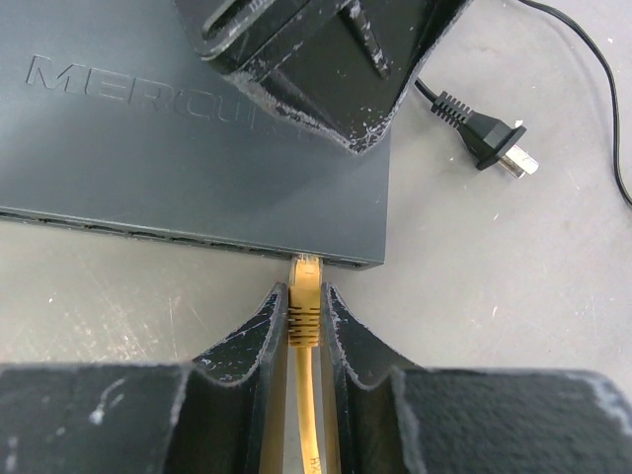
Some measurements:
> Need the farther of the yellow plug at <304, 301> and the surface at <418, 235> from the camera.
The more distant is the surface at <418, 235>.
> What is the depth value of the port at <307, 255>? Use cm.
Close to 14.4 cm.
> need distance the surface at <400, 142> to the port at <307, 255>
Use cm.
About 8.4 cm.
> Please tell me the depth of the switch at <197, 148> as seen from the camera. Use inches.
I'd say 5.5 in.
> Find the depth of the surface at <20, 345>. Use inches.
It's about 5.2 in away.
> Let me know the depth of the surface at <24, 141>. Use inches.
It's about 5.0 in away.
